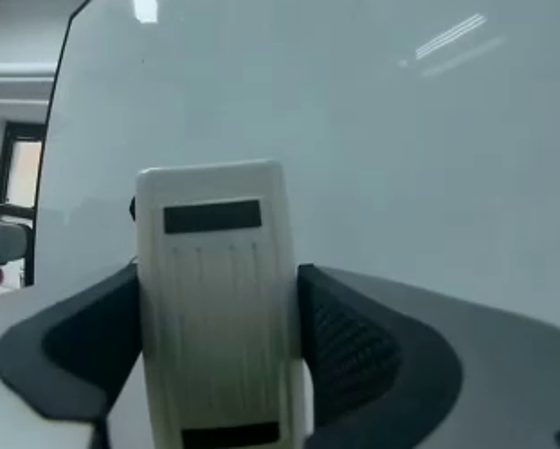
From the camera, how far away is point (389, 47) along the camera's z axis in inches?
6.40

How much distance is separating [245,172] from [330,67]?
14.3 centimetres

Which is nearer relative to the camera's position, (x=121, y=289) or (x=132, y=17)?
(x=121, y=289)

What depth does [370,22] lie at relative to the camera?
0.541 ft

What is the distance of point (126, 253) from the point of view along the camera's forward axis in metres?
0.30

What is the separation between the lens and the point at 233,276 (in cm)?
9.1

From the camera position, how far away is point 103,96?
0.33 m

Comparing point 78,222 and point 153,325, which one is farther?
point 78,222

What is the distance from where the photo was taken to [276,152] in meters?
0.21

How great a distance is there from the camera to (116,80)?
1.031ft

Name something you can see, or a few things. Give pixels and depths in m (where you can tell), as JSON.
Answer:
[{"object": "pale board", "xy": [467, 20]}, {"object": "eraser", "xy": [215, 309], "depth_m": 0.091}]

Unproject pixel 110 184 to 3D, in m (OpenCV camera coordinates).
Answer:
(-0.224, -0.043, 0.318)

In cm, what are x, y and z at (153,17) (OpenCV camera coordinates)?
(-16.8, -28.0, 27.3)

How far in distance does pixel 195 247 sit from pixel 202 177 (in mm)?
23

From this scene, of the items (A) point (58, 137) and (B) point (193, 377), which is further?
(A) point (58, 137)

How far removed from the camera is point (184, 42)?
248mm

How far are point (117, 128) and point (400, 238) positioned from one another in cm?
35.1

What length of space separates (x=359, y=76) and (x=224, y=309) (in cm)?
17.2
